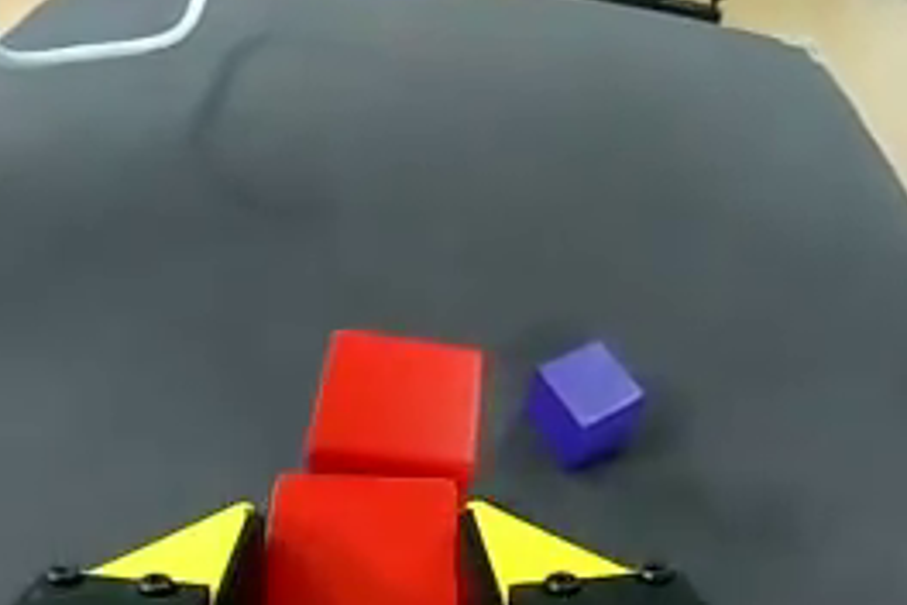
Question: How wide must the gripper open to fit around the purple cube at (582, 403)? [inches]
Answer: 1.5 in

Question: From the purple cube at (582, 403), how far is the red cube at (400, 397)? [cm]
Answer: 13.0 cm

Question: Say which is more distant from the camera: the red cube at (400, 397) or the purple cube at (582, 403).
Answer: the purple cube

